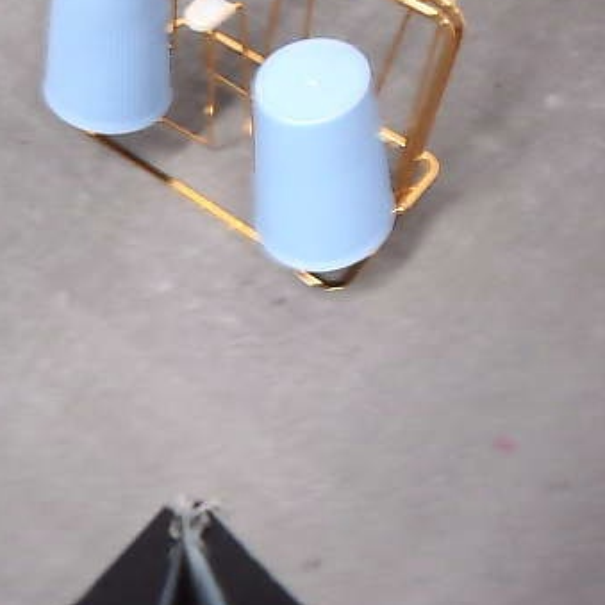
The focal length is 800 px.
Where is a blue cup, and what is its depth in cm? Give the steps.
Pixel: (109, 43)
Edge pixels: (49, 39), (168, 39)
Size in the image = 168 − 49 = 119 px
Actual size ≈ 6.7 cm
Depth = focal length × actual size ÷ size in the image = 800 × 6.7 ÷ 119 = 45.0 cm
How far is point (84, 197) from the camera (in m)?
0.540
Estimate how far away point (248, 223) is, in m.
0.530
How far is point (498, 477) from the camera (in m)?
0.461
